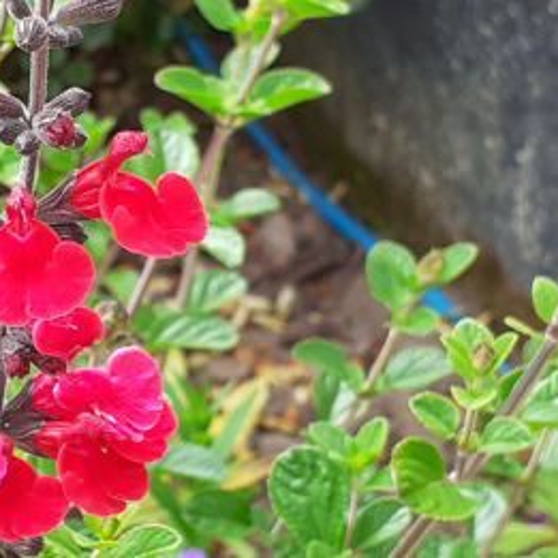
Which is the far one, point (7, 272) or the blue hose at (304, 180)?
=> The blue hose at (304, 180), I'd say.
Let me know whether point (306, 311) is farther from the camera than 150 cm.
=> no
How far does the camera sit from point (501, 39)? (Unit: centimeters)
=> Roughly 61.4 cm.
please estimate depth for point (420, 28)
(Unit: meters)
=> I'd estimate 0.657 m.
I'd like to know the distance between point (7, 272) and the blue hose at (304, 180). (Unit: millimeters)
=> Looks like 456 mm.
